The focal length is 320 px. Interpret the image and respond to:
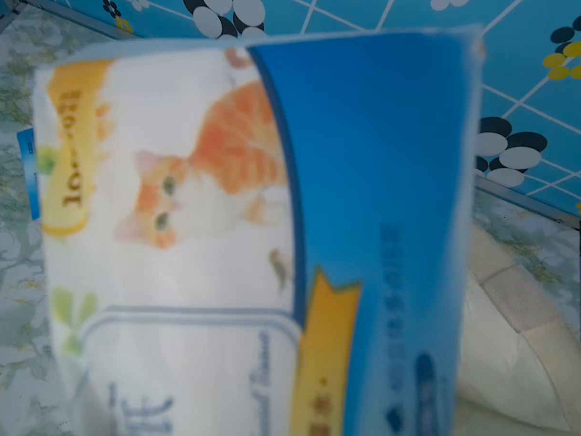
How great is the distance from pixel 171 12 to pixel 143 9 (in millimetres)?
62

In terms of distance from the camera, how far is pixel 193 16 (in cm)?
50.6

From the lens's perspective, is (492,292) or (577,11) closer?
(492,292)

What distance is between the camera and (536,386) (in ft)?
0.829

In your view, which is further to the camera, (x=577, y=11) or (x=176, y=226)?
(x=577, y=11)

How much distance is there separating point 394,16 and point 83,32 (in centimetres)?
55.3

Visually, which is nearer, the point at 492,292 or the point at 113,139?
the point at 113,139

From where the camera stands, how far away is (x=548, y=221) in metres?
0.632

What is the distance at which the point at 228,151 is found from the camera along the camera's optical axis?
52mm

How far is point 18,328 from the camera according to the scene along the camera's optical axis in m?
0.404

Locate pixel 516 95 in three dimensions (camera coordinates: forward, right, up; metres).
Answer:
(0.478, 0.312, 0.162)

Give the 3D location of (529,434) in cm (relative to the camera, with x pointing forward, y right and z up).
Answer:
(25.1, 15.9, -13.6)

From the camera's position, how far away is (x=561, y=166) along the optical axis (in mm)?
565

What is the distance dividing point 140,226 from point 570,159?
26.73 inches

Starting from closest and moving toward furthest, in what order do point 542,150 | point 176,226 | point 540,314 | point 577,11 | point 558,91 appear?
point 176,226 < point 540,314 < point 577,11 < point 558,91 < point 542,150

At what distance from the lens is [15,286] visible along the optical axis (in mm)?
415

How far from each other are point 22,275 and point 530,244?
0.808 m

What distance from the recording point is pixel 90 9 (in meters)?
0.555

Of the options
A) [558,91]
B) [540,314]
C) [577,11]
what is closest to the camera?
[540,314]

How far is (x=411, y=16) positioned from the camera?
1.373ft

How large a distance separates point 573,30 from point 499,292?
1.093 ft

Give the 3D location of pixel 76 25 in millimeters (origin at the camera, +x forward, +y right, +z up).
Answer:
(551, -414, 347)

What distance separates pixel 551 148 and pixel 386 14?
13.10 inches
